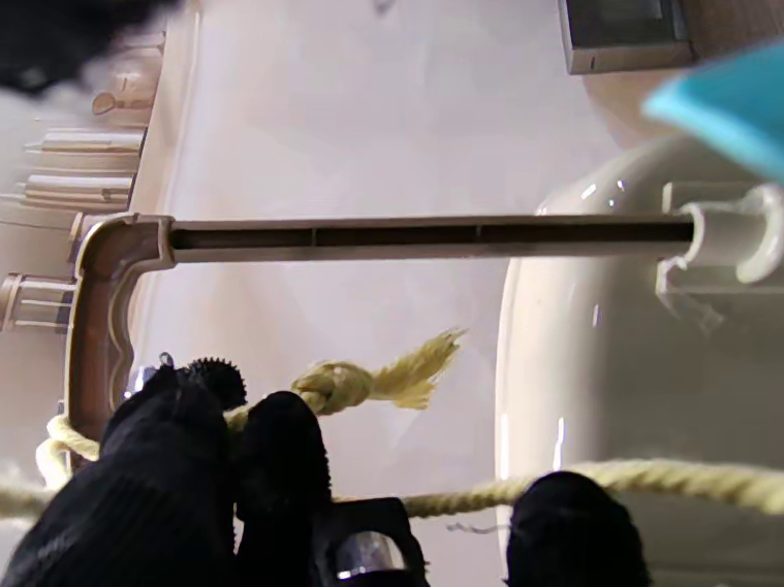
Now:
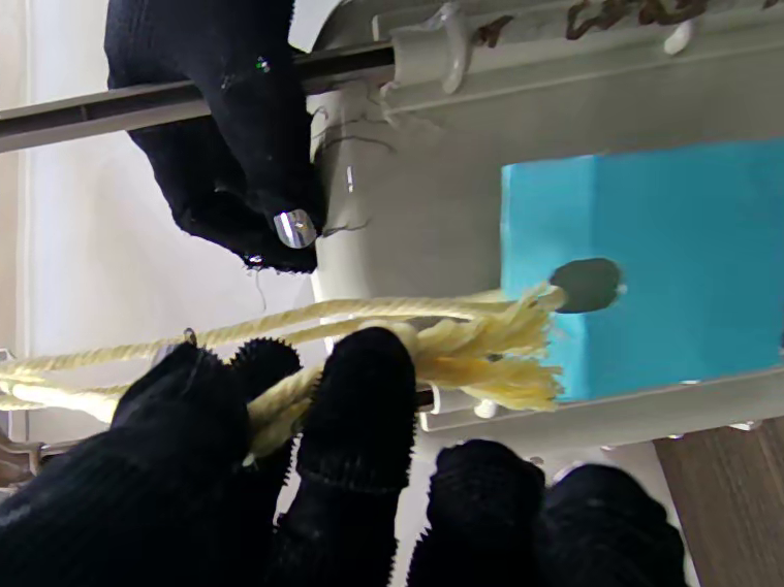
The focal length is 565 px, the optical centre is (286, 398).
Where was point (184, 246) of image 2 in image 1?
[317, 337]
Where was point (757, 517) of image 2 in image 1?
out of view
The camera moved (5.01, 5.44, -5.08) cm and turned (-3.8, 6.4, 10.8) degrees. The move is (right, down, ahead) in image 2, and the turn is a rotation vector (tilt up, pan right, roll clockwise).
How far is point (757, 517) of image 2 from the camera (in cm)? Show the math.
In image 1: out of view, so can't triangulate
Depth ≈ 35.3 cm
